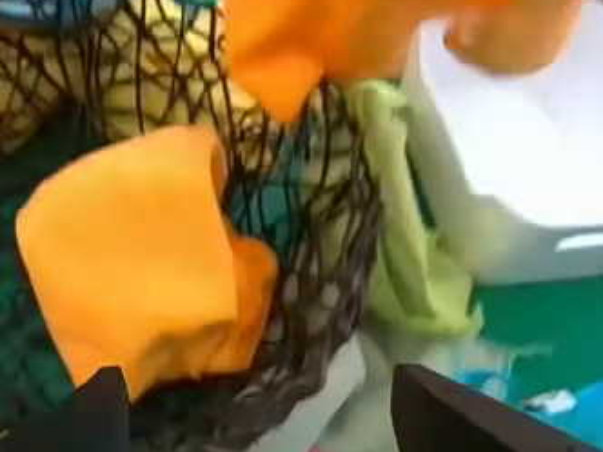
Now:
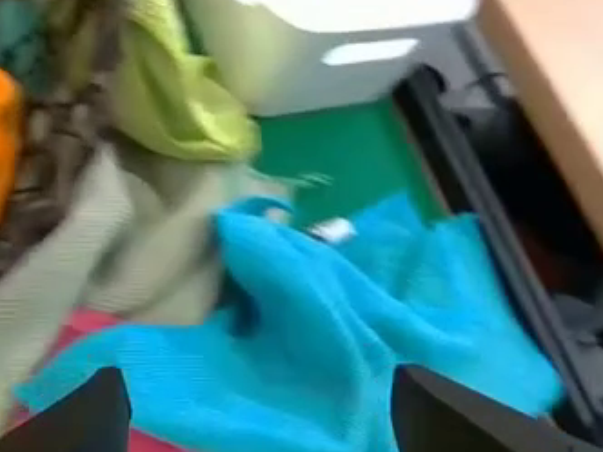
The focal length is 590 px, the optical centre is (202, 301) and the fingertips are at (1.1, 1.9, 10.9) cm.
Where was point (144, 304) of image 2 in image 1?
out of view
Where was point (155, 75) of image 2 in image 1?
[396, 263]
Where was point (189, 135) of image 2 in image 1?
[421, 312]
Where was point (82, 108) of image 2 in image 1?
[333, 286]
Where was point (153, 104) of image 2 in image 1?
[390, 282]
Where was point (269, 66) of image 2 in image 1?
[499, 246]
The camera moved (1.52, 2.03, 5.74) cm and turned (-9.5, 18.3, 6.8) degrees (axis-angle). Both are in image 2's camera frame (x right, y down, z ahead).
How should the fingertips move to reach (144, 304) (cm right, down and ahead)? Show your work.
Same point in image 1: out of view, so can't triangulate
Estimated depth ≈ 25.5 cm
Right of the camera = (x - centre x) · depth / focal length = (144 - 202) · 25.5 / 590 = -2.5 cm
Down from the camera = (y - centre y) · depth / focal length = (304 - 301) · 25.5 / 590 = 0.1 cm
From the fingertips = (right, down, depth) - fingertips = (-2.5, 0.1, 25.5) - (1.1, 1.9, 10.9) = (-3.6, -1.8, 14.6) cm
Is that point where the fingertips would close? no
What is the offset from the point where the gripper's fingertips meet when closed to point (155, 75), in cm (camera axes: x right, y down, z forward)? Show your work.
Same point in image 1: (396, 263)
Lens distortion: small
Corrected for the turn = (396, 263) rotated by (9.5, -18.3, -6.8) degrees = (192, 155)
Disparity in y = 155 - 75 = 80 px
Pixels from centre = 155 - 301 = -146 px
Depth = (focal length · move down - pixels from centre · move ahead) / disparity = (590 · 2.03 - (-146) · 5.74) / 80 = (1197.7 - (-838.04)) / 80 = 2035.74 / 80 = 25.4 cm
Right of the camera = (x - centre x) · depth / focal length = (155 - 202) · 25.4 / 590 = -2.0 cm
Down from the camera = (y - centre y) · depth / focal length = (75 - 301) · 25.4 / 590 = -9.7 cm
From the fingertips = (right, down, depth) - fingertips = (-2.0, -9.7, 25.4) - (1.1, 1.9, 10.9) = (-3.1, -11.6, 14.5) cm
Is that point where the fingertips would close? no
